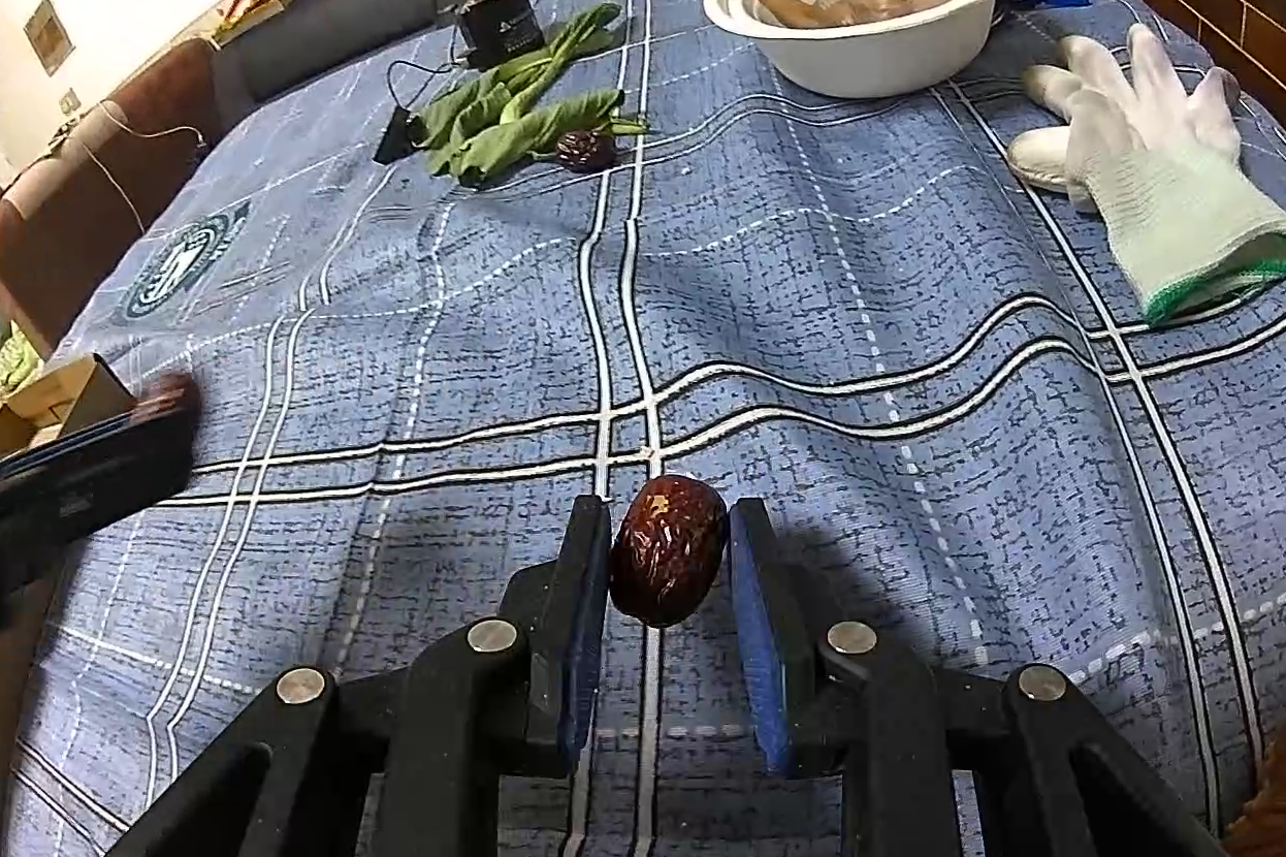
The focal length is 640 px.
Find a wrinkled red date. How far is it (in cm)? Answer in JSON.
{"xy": [668, 548], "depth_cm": 11.0}
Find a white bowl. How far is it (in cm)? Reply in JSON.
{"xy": [903, 54], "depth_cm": 21.8}
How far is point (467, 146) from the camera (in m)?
0.306
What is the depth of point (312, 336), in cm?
24.5
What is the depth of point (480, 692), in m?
0.067
